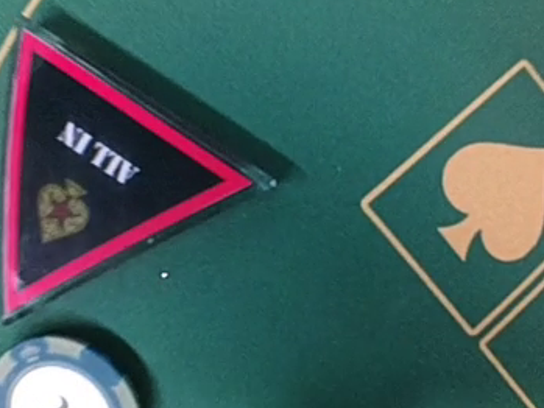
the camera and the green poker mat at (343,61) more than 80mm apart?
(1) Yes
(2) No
(1) Yes

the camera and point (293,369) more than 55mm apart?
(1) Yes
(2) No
(1) Yes

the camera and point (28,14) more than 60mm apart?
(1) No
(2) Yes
(2) Yes

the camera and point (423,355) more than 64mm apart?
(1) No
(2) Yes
(2) Yes

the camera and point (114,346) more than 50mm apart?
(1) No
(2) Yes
(2) Yes

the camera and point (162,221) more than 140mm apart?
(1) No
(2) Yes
(1) No

